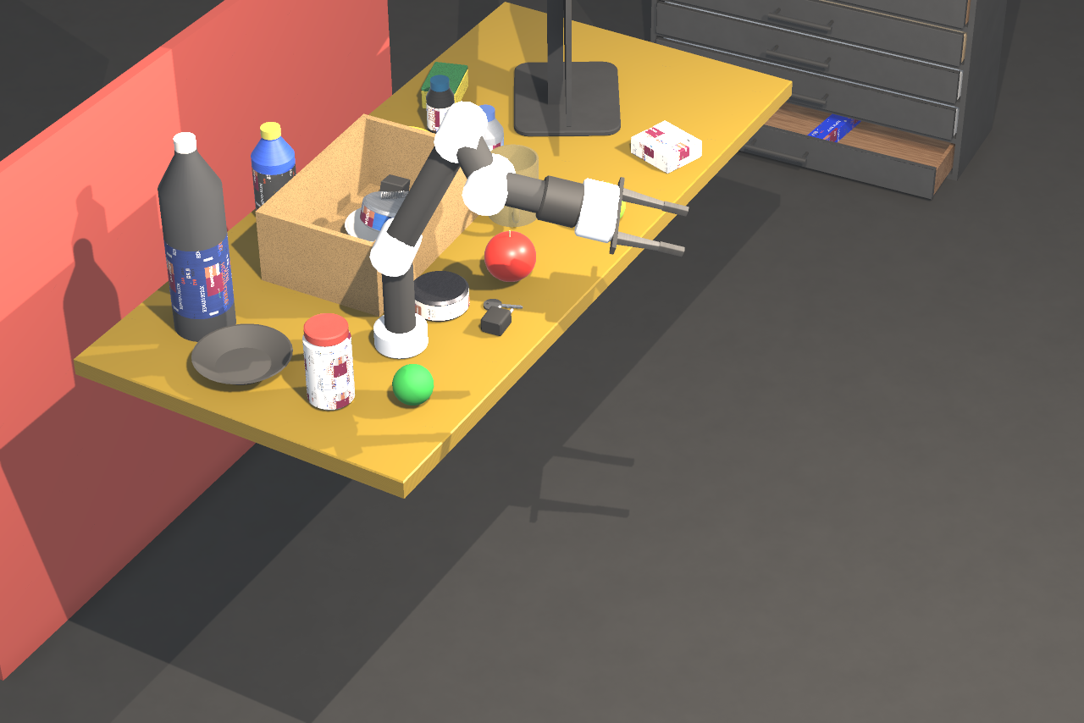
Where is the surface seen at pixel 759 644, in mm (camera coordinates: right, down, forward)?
(356, 465, 4054)

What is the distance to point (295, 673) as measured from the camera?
157.86 inches

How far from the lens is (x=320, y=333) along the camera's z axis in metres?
3.292

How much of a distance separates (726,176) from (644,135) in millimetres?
1339

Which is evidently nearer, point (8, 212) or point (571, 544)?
point (8, 212)

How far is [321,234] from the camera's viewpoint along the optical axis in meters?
3.498

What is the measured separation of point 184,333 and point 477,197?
536 mm

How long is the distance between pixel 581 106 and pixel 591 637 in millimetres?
871

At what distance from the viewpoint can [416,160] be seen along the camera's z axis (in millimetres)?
3734

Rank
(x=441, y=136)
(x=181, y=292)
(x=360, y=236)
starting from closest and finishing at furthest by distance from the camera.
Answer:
(x=441, y=136), (x=181, y=292), (x=360, y=236)

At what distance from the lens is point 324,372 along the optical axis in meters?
3.315

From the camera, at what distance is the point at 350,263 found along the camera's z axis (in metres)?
3.502

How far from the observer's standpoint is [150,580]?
13.754 ft

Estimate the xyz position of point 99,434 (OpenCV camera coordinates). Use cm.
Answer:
(-72.2, 12.0, 403.2)

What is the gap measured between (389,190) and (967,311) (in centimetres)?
152.9

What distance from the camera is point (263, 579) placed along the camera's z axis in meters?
4.191

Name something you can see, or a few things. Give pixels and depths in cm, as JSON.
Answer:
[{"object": "bottle", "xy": [196, 243], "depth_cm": 338.7}, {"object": "key", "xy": [498, 303], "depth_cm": 355.0}]

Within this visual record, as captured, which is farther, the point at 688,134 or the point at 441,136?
the point at 688,134
